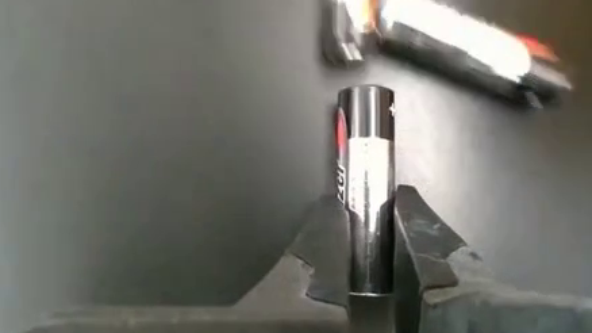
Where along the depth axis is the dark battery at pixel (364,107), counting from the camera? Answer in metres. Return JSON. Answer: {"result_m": 0.101}
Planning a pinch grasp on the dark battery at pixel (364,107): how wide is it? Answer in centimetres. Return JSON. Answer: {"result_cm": 1.3}
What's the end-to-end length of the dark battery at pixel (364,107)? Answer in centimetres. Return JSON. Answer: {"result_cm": 4.6}
